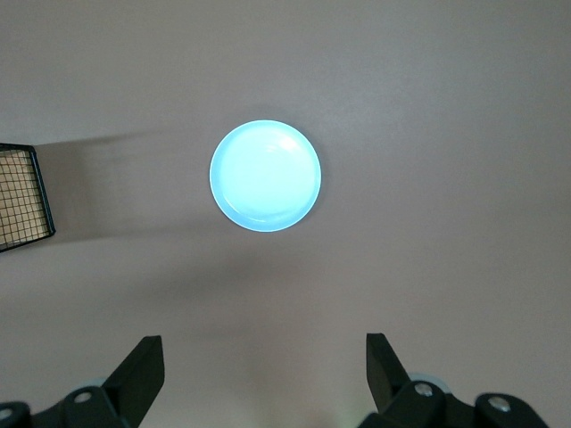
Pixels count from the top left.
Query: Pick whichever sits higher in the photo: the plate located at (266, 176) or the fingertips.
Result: The plate located at (266, 176)
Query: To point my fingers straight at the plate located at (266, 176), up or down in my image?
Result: Up
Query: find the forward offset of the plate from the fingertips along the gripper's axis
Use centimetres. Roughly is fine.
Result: Approx. 44 cm
